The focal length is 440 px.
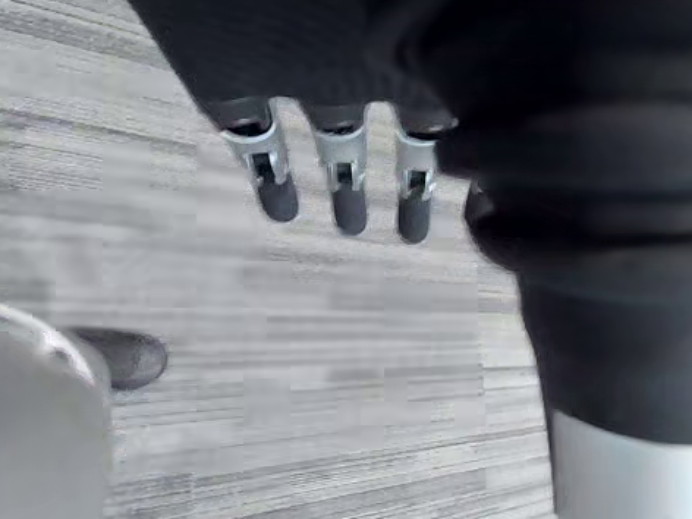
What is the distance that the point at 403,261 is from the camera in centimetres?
67.9

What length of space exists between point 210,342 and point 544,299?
0.54m

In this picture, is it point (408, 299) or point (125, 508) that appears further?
point (408, 299)

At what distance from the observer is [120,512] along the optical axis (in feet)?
1.62

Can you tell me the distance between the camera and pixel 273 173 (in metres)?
0.17

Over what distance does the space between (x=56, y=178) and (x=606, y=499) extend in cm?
59.6

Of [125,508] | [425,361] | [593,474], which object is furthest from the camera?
[425,361]

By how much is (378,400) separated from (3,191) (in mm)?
497

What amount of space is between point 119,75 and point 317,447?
51.6cm

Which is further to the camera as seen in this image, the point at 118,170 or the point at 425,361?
the point at 425,361

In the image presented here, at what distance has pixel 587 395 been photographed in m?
0.06

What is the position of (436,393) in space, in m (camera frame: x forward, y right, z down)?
(0.667, 0.139, 0.208)

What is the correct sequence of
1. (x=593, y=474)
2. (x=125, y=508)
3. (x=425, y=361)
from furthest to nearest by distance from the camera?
(x=425, y=361)
(x=125, y=508)
(x=593, y=474)

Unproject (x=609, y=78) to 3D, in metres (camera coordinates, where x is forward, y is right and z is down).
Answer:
(0.041, 0.025, -0.017)

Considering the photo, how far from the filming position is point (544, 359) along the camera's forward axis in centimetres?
6.1

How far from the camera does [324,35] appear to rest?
0.07m

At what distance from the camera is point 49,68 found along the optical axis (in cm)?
54.3

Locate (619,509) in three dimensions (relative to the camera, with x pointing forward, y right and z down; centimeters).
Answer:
(5.5, 3.7, 3.4)

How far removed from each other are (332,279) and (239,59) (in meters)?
0.54

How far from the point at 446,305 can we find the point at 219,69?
2.106 feet

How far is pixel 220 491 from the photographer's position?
0.53 m

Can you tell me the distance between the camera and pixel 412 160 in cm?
15.3

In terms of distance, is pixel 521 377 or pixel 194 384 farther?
pixel 521 377
